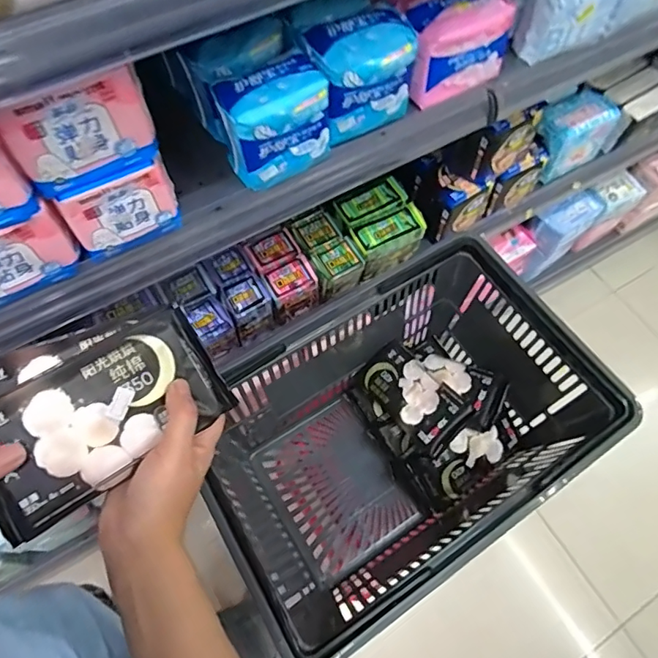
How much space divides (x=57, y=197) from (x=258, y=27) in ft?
0.87

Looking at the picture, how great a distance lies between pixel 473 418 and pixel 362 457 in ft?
0.61

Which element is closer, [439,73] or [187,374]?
[187,374]

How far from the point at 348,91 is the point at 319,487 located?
559mm

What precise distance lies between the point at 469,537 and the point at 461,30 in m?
0.53

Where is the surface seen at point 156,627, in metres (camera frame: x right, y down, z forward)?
(-0.106, 0.183, 0.313)

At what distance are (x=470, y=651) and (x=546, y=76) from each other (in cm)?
109.6

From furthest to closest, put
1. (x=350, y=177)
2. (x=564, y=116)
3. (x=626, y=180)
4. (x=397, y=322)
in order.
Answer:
(x=626, y=180), (x=564, y=116), (x=397, y=322), (x=350, y=177)

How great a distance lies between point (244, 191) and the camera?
0.52 meters

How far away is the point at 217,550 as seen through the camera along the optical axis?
1085 mm

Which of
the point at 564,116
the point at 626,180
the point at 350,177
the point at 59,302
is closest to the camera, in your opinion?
the point at 59,302

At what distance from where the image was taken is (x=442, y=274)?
0.76 m

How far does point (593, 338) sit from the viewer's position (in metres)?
1.34

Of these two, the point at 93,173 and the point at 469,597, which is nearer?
the point at 93,173

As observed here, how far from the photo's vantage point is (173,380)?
36.6cm

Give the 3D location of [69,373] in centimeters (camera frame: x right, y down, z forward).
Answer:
(-18.0, 3.1, 34.3)

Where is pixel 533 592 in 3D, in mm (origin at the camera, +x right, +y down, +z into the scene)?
(444, 571, 1105)

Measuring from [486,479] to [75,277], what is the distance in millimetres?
589

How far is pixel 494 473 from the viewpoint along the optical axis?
0.71m

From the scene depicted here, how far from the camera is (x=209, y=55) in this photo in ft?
1.57

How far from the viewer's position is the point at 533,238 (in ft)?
3.51

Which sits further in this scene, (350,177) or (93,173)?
(350,177)

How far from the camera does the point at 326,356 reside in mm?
794
